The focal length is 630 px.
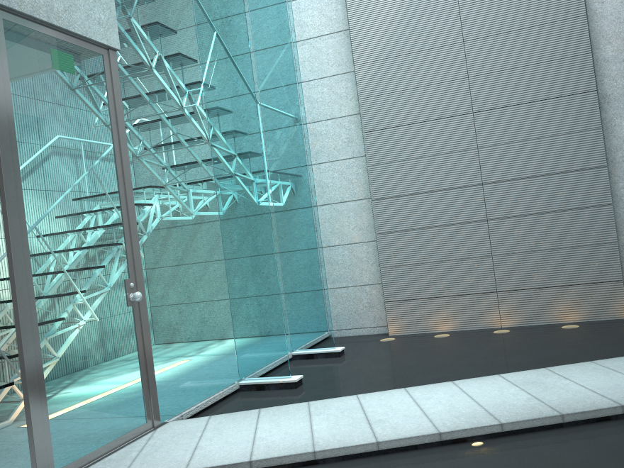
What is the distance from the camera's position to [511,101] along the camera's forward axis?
17.2 feet

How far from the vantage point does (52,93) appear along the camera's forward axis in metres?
2.96

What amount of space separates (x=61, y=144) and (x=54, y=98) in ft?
0.72

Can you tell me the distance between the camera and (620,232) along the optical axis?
517cm

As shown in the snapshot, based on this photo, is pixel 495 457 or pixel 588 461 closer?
pixel 588 461

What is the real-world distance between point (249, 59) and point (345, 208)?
7.00ft

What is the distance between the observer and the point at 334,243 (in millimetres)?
6026

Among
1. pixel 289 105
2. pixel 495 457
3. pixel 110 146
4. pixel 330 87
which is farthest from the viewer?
pixel 330 87

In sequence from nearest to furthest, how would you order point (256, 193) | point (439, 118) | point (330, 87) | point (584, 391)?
point (584, 391) < point (256, 193) < point (439, 118) < point (330, 87)

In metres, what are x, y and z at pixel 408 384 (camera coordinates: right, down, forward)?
(0.59, 0.92, 3.82)

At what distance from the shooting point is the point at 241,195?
425 cm

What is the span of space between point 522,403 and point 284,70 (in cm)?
329

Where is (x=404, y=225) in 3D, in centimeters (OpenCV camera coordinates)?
(83, -8, 561)

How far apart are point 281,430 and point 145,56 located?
7.41ft

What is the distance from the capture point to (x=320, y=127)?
6.04m

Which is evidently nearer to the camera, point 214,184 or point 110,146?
point 110,146

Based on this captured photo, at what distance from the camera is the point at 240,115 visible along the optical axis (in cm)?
424

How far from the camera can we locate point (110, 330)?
3.15 metres

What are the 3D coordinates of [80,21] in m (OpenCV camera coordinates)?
(-1.16, -1.06, 3.17)

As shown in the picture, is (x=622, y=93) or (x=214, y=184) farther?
(x=622, y=93)

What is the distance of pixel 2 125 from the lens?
2.65m

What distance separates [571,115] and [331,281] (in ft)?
8.52

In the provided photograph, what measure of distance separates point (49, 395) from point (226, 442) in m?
0.81
